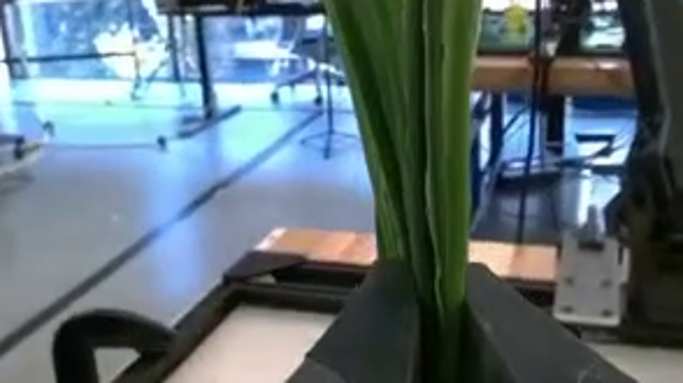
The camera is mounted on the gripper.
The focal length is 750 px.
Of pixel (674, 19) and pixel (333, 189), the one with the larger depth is pixel (333, 189).
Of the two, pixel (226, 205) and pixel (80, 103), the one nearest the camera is pixel (226, 205).
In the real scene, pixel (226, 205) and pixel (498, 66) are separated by 6 feet, point to point.
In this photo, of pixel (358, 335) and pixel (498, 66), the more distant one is pixel (498, 66).
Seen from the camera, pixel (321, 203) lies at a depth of 11 feet.
